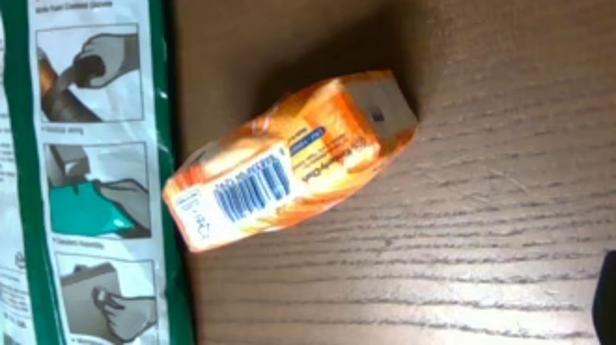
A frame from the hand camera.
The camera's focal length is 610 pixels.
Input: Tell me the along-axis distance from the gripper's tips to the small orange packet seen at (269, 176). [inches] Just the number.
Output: 3.1
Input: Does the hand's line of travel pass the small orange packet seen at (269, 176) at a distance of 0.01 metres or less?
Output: no
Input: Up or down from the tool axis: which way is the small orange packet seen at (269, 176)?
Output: down
